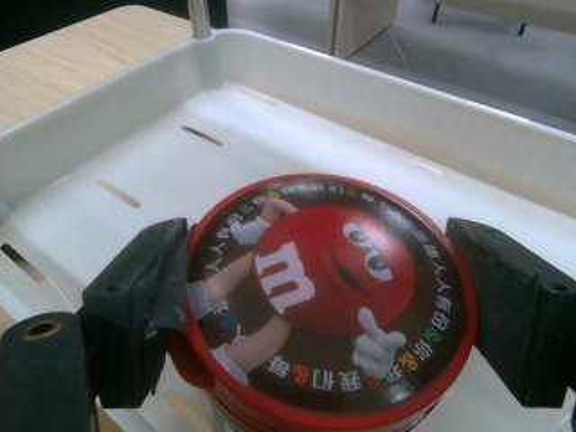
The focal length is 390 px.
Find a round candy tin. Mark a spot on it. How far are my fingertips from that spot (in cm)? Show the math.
Where the fingertips would meet: pixel (311, 238), depth: about 11.2 cm
Round candy tin: pixel (332, 319), depth: about 7.5 cm
Forward = object depth - fingertip depth = 7.5 - 11.2 = -3.7 cm
Right of the fingertips: about 0.1 cm
Down from the fingertips: about 1.3 cm
Distance = sqrt(forward^2 + right^2 + down^2) = sqrt((-3.7)^2 + 0.1^2 + 1.3^2) = 3.9 cm
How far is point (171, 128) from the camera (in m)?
0.25
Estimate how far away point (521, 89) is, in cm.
169.9
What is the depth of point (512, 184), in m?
0.21
